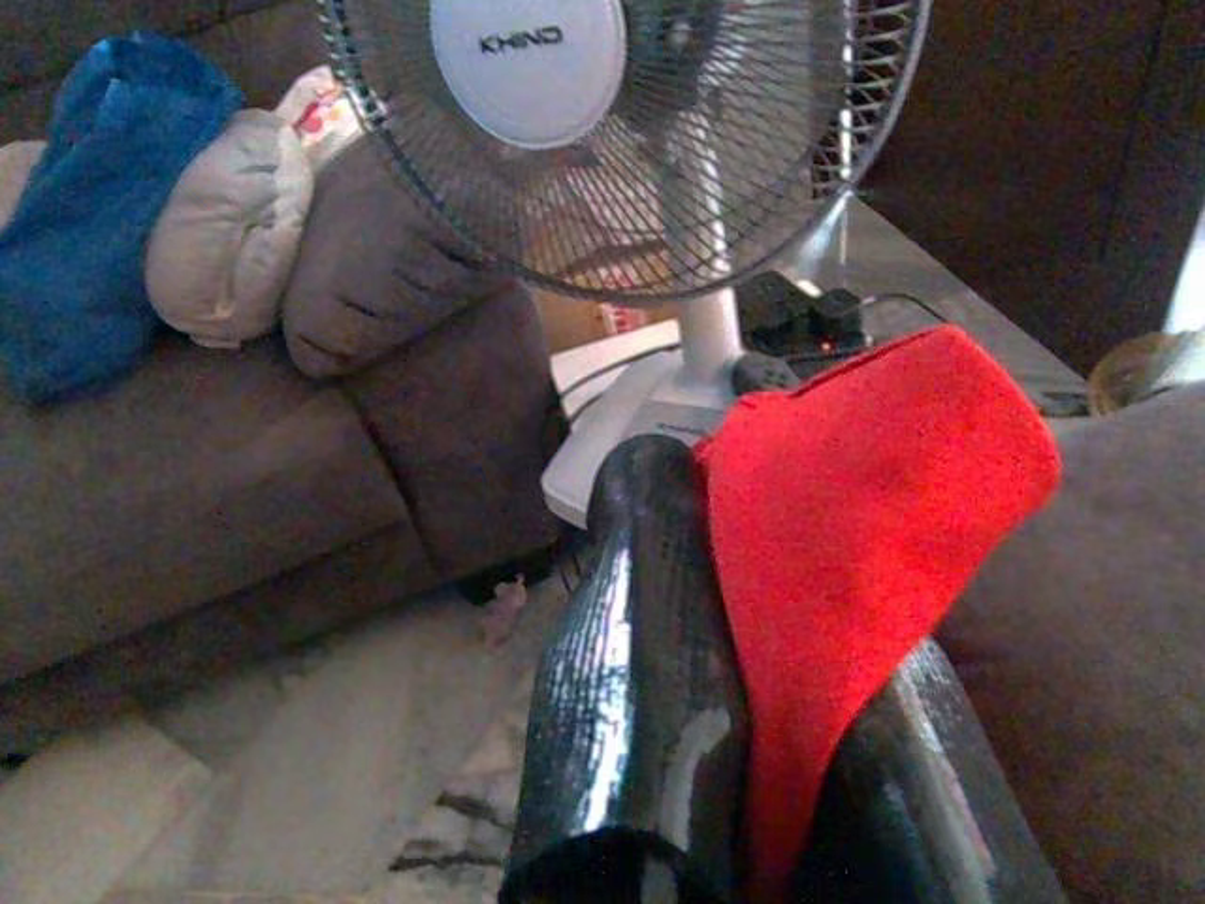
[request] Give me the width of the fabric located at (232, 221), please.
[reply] 135 mm
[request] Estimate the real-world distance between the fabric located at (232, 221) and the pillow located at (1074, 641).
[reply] 808 mm
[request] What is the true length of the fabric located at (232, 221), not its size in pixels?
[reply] 268 mm
